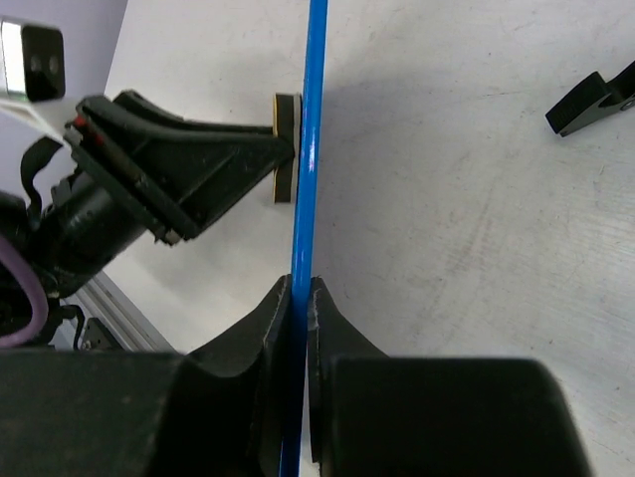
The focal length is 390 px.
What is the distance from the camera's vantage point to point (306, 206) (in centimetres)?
12.6

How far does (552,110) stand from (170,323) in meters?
0.41

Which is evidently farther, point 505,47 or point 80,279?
point 80,279

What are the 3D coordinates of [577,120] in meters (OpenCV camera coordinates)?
(0.133, -0.060, 0.198)

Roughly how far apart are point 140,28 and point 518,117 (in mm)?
554

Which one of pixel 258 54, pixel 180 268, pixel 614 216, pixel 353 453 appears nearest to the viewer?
pixel 353 453

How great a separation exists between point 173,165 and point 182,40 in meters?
0.33

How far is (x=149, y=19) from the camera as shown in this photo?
551 millimetres

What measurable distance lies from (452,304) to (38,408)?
245 millimetres

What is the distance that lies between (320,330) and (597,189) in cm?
19.4

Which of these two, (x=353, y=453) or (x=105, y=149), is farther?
(x=105, y=149)

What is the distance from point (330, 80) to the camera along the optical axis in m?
0.33

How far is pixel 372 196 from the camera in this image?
29.4 centimetres

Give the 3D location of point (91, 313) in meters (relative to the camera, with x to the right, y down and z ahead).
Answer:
(-0.335, 0.110, 0.570)

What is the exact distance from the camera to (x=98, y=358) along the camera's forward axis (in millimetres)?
34

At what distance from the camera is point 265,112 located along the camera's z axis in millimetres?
379

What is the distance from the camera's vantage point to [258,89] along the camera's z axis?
389 millimetres

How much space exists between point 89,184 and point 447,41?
259 mm

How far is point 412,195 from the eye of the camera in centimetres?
27.4

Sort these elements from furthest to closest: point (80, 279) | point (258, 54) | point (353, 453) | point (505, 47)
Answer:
1. point (258, 54)
2. point (80, 279)
3. point (505, 47)
4. point (353, 453)

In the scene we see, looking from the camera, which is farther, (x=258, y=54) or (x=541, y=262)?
(x=258, y=54)

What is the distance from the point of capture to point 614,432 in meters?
0.19

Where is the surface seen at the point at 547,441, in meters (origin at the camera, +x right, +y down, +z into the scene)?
(0.018, 0.016, 0.030)
